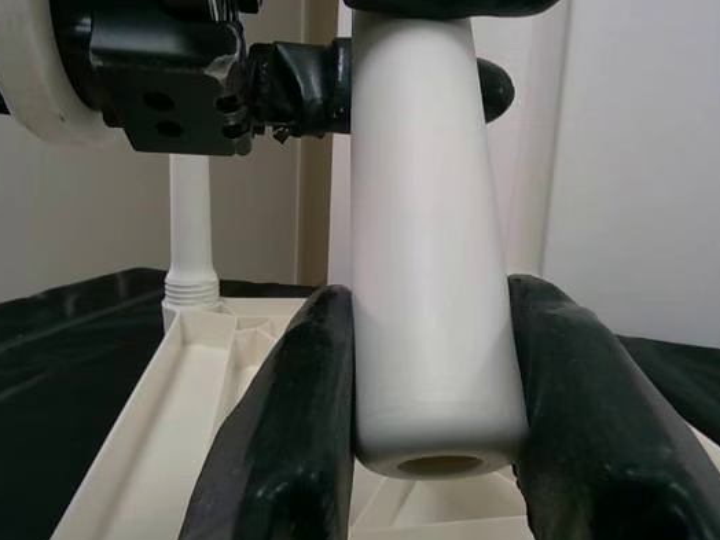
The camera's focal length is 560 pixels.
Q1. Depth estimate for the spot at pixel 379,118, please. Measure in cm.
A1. 9.9cm

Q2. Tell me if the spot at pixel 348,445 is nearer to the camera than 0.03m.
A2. No

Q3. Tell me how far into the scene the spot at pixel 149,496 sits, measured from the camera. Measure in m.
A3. 0.258m

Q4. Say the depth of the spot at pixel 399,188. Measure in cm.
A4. 9.0cm

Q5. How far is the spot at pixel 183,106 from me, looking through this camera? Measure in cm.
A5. 11.4cm

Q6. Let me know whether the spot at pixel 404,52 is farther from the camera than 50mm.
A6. Yes

